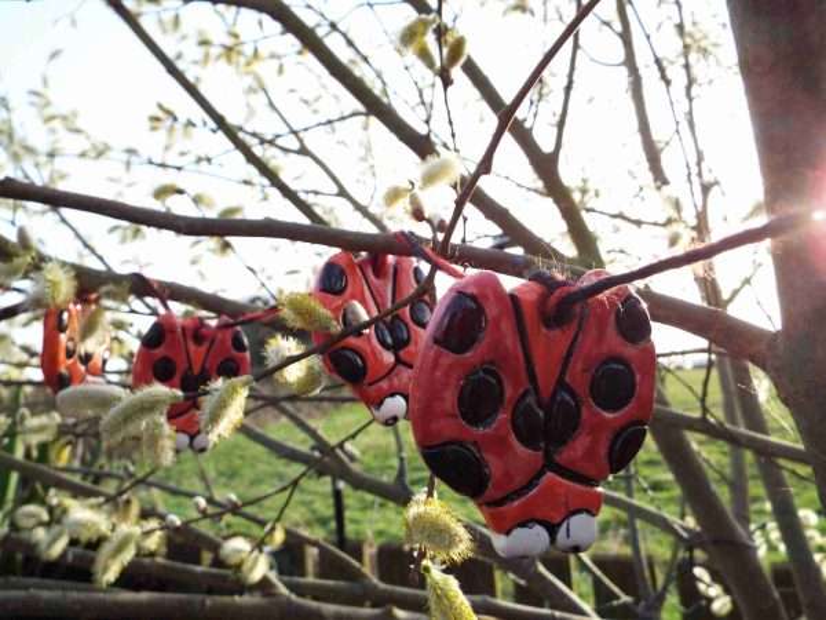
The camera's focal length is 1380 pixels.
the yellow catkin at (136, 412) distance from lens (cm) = 47.4
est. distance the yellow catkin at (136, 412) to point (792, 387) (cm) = 22.3
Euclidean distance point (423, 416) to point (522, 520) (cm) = 4.7
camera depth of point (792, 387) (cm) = 46.6
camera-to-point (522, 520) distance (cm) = 43.6
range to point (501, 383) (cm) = 43.1
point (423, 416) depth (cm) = 42.6
